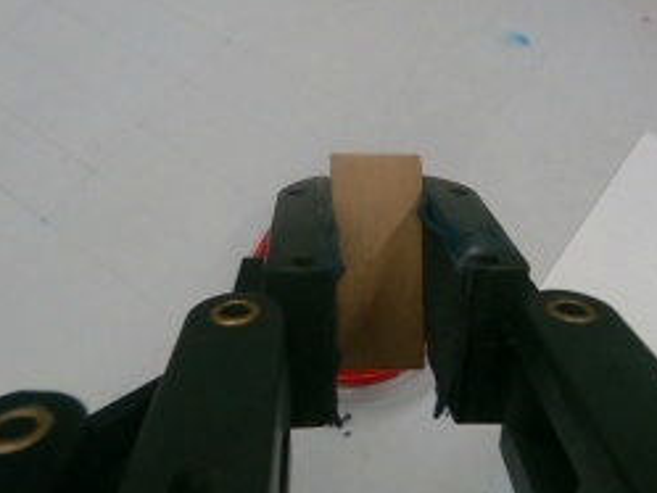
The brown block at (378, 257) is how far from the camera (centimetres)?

That's 9.8 centimetres.

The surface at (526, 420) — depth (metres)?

The depth is 0.077 metres.

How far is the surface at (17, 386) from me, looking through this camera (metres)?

It's roughly 0.216 metres from the lens.

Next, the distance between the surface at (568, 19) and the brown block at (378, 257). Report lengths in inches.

I'd say 8.9 inches.

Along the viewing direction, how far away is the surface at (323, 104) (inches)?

10.2 inches, roughly.

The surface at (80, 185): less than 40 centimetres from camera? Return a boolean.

true

